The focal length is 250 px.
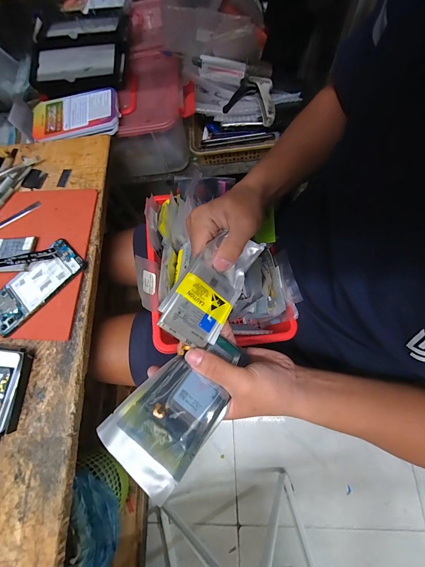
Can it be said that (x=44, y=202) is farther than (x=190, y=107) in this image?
No

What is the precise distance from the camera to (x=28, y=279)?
386mm

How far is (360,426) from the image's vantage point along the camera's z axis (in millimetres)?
265

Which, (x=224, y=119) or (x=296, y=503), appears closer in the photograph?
(x=224, y=119)

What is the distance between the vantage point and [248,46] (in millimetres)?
493

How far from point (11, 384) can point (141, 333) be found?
0.593 feet

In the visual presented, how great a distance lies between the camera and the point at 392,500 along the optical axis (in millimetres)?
792

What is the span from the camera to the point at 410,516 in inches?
30.54

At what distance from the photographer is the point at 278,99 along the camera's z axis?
21.13 inches

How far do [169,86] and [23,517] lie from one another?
28.77 inches

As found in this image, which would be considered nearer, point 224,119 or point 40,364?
point 40,364

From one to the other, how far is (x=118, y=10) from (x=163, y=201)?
46.0cm

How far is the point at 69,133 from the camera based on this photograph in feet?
1.587

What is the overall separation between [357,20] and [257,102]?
0.252 meters

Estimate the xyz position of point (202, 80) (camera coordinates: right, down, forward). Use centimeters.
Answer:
(-2.3, -43.9, 54.4)

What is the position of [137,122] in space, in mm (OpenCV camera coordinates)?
(-150, -322, 502)

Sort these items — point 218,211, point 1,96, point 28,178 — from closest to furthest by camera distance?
point 218,211 < point 28,178 < point 1,96

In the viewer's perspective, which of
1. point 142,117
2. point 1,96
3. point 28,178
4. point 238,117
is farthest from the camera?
point 1,96

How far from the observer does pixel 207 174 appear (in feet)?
2.108

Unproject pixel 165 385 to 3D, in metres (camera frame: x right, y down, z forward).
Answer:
(-0.046, 0.100, 0.246)

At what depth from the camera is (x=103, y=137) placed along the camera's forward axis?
1.520 ft

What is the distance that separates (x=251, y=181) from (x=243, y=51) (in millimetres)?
391

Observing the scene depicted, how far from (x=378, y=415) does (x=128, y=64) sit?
742 millimetres
